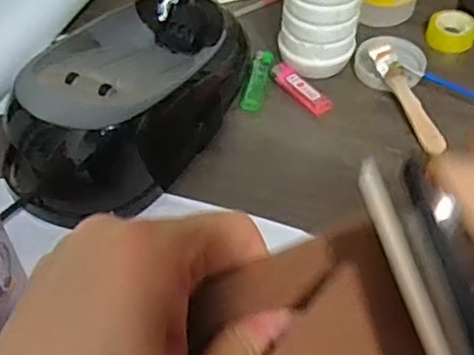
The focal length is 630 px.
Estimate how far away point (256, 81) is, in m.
0.649
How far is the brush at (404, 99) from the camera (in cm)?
62.0
